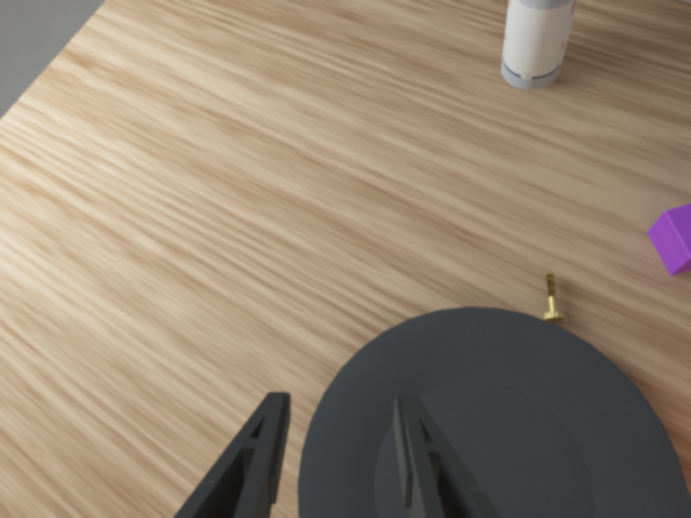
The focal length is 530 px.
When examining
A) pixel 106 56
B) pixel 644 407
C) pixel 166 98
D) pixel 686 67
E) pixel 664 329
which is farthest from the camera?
pixel 106 56

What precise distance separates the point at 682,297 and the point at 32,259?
23.24 inches

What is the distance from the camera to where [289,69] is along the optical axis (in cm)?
56.2

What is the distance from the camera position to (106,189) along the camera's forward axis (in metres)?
0.55

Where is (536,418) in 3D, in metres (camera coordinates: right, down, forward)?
(0.140, 0.117, 0.387)

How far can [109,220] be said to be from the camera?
1.747 feet

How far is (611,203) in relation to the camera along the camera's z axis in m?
0.44

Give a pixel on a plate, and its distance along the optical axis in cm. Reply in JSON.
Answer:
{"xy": [499, 417], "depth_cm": 39.2}

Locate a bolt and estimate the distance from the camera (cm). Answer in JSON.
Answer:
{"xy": [552, 301], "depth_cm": 41.0}

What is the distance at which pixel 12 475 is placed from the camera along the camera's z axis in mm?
452

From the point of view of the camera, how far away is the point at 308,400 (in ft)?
1.40

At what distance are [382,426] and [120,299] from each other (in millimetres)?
273

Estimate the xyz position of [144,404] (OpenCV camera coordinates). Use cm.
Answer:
(-17.3, 12.5, 45.3)

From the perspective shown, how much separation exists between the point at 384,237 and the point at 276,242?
100mm

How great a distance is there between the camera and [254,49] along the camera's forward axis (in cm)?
58.2

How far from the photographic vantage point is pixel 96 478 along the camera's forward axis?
0.44 metres

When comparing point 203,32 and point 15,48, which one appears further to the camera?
point 15,48

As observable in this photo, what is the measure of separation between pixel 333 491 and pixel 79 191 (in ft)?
1.31

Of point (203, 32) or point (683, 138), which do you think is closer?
point (683, 138)
